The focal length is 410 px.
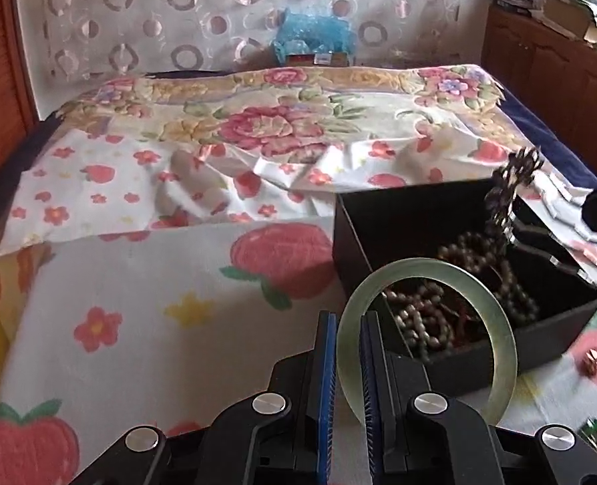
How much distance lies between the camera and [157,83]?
120.8 cm

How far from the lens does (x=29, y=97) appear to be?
972 mm

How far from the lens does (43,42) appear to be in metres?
1.60

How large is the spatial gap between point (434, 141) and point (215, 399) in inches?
31.43

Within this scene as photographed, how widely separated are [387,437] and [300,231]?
24.8 cm

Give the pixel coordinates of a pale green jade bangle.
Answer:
(503, 342)

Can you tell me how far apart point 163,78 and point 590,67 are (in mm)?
1633

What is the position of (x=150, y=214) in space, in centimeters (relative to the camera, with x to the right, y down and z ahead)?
(-28.4, -5.1, 75.2)

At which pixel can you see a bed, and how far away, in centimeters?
(136, 302), 26.3 centimeters

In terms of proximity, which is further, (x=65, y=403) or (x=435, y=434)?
(x=65, y=403)

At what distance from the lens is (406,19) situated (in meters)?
1.81

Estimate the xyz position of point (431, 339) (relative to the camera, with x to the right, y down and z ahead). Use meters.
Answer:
(0.076, 0.057, 0.226)

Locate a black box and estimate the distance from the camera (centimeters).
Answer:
[550, 335], 18.6 centimeters

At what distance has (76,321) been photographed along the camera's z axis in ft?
0.81

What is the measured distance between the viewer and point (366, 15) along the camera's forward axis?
1803 millimetres

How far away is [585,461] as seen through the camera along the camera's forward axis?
51mm

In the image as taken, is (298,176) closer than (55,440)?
No

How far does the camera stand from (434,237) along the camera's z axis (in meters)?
0.28

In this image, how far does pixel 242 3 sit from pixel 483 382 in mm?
1957

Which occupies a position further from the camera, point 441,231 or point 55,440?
point 441,231
